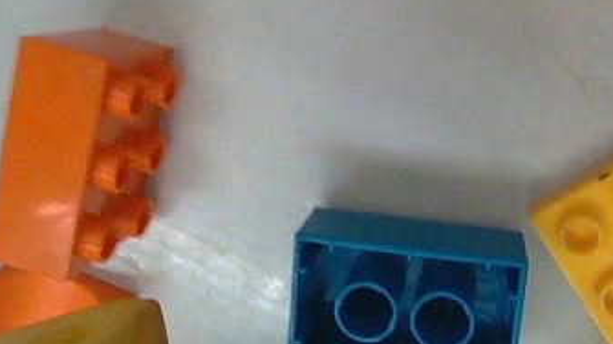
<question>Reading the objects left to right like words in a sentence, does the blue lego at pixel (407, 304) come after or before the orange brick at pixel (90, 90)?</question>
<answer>After</answer>
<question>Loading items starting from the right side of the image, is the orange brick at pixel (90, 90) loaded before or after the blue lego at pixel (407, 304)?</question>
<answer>After</answer>
